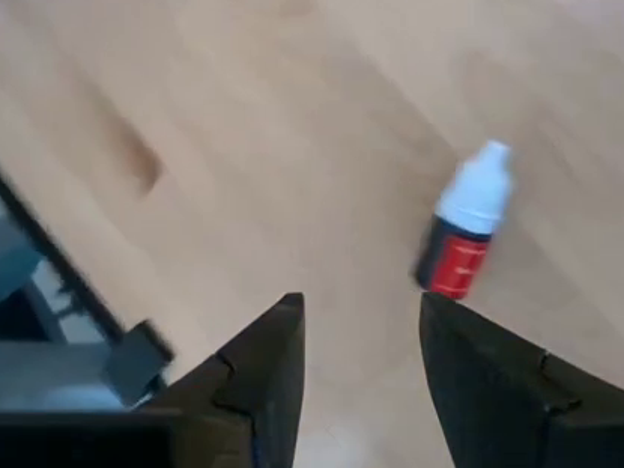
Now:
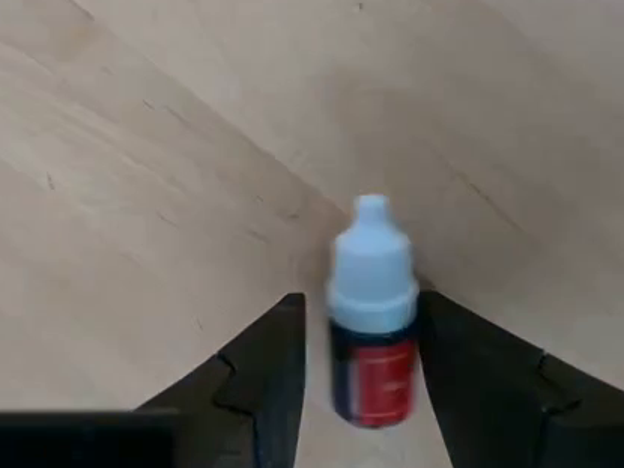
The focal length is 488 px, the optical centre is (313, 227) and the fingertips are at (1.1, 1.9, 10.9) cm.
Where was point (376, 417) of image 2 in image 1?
[443, 289]
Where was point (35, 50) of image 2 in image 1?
[267, 13]
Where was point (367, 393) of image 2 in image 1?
[444, 270]
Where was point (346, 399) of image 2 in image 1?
[427, 269]
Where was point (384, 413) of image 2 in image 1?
[450, 287]
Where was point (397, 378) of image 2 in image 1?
[468, 267]
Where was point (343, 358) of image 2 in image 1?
[436, 241]
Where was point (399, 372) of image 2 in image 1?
[471, 263]
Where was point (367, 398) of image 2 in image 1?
[442, 273]
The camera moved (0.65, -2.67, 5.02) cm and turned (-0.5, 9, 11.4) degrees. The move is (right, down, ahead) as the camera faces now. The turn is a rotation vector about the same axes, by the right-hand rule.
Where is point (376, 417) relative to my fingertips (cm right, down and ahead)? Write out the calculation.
Match in image 1: (443, 289)
Lens distortion: small
Without the rotation = (443, 289) rotated by (0.5, -9, -11.4) degrees = (373, 264)
Shift in y = 264 - 417 = -153 px
Pixels from centre = 264 - 227 = 37 px
Depth = (focal length × move down - pixels from centre × move ahead) / shift = (488 × (-2.67) - 37 × 5.02) / (-153) = (-1302.96 - 185.74) / (-153) = -1488.7 / (-153) = 9.7 cm
Right of the camera = (x - centre x) × depth / focal length = (376 - 313) × 9.7 / 488 = 1.3 cm
Down from the camera = (y - centre y) × depth / focal length = (417 - 227) × 9.7 / 488 = 3.8 cm
Offset = (right, down, depth) - fingertips = (1.3, 3.8, 9.7) - (1.1, 1.9, 10.9) = (0.2, 1.9, -1.2) cm
Between the fingers? maybe
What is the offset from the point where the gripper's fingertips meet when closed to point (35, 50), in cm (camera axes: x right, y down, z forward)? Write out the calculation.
Match in image 1: (267, 13)
Lens distortion: small
Without the rotation = (267, 13) rotated by (0.5, -9, -11.4) degrees = (144, 22)
Shift in x = 144 - 35 = 109 px
Pixels from centre = 144 - 313 = -169 px
Depth = (focal length × move right - pixels from centre × move ahead) / shift = (488 × 0.65 - (-169) × 5.02) / 109 = (317.2 - (-848.38)) / 109 = 1165.58 / 109 = 10.7 cm
Right of the camera = (x - centre x) × depth / focal length = (35 - 313) × 10.7 / 488 = -6.1 cm
Down from the camera = (y - centre y) × depth / focal length = (50 - 227) × 10.7 / 488 = -3.9 cm
Offset = (right, down, depth) - fingertips = (-6.1, -3.9, 10.7) - (1.1, 1.9, 10.9) = (-7.2, -5.8, -0.2) cm
Between the fingers? no
